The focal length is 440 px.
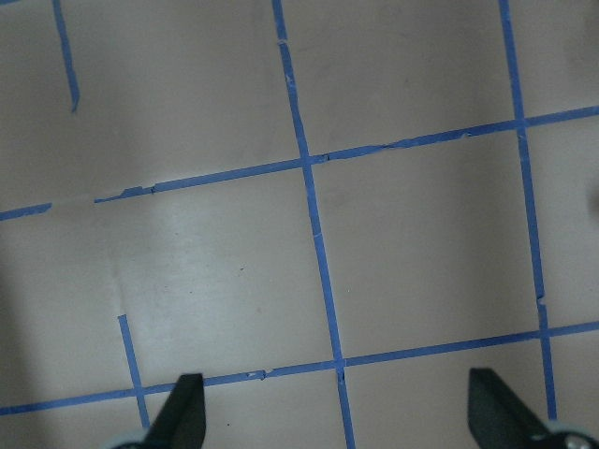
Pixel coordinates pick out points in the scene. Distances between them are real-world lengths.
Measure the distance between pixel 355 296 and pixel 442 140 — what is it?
20.0 centimetres

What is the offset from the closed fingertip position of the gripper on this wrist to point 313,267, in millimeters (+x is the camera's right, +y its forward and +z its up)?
(2, 343, 8)

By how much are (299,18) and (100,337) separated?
43.6cm

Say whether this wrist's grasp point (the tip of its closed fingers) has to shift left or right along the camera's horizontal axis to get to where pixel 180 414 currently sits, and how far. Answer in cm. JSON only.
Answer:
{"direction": "left", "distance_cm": 4.5}

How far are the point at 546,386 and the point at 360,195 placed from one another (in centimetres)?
31.2

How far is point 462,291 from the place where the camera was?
0.50 m

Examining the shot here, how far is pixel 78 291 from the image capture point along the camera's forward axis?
1.708ft

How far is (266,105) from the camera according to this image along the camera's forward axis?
1.587 feet

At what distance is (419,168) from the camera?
484 mm

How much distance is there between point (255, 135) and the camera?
0.49 metres

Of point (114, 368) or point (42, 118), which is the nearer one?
point (42, 118)

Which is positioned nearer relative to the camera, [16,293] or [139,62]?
[139,62]

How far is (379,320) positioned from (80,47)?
0.46 metres

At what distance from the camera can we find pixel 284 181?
0.49 meters

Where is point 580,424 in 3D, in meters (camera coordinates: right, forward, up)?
(0.330, 0.510, -0.236)

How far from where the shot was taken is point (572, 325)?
0.50 metres

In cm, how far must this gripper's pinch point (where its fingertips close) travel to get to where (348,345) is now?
36.5

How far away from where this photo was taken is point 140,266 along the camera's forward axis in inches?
20.20

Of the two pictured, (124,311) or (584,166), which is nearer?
(584,166)

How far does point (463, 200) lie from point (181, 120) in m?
0.33

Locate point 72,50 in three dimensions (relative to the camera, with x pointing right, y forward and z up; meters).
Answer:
(-0.257, 0.487, 0.196)

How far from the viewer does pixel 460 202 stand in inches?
19.13

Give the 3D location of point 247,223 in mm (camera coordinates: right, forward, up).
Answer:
(-62, 501, 2)

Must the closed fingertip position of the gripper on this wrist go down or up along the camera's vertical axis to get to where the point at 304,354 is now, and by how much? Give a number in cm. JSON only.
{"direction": "down", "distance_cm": 9.6}

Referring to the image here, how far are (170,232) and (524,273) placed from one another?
1.336 ft
